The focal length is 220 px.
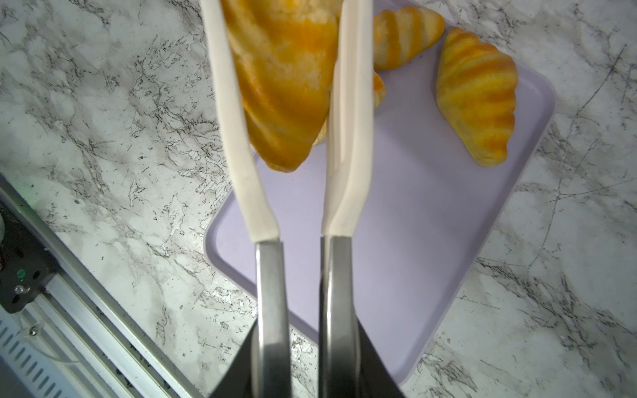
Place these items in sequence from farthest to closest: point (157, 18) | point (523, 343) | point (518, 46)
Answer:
point (157, 18) → point (518, 46) → point (523, 343)

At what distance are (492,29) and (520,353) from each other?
35.6 centimetres

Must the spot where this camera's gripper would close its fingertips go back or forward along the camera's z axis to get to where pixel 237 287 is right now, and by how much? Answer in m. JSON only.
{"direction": "forward", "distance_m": 0.156}

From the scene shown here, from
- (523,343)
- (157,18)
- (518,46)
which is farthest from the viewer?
(157,18)

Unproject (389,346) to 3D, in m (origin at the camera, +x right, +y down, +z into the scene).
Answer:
(0.089, 0.161, 0.246)

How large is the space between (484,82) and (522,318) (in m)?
0.242

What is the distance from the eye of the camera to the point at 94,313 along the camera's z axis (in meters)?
0.271

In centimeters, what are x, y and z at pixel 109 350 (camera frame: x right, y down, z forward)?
(-23.7, 17.7, 26.5)

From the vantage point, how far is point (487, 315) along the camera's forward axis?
248 mm

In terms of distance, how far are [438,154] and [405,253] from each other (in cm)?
11.6

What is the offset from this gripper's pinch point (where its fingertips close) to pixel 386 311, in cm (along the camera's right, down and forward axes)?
(8.7, 7.6, 15.5)

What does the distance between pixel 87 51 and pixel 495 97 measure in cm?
50.1

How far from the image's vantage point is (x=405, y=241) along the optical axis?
0.255 metres

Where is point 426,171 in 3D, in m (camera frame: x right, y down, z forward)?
(0.138, -0.022, 0.261)

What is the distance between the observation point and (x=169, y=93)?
289mm

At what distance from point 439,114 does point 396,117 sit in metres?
0.050

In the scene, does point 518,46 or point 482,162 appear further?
point 518,46

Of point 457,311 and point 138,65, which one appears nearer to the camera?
point 457,311

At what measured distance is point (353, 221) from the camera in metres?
0.062

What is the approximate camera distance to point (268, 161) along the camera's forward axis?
0.324 feet

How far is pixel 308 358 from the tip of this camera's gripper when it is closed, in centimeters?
20.3

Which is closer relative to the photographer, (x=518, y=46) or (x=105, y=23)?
(x=518, y=46)

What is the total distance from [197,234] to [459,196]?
0.313 m

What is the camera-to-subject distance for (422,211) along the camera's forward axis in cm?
25.7

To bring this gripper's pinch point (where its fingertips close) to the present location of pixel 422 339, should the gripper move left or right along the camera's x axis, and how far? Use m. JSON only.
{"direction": "right", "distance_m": 0.124}

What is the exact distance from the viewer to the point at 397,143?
0.873 feet

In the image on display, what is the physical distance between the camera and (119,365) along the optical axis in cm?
26.2
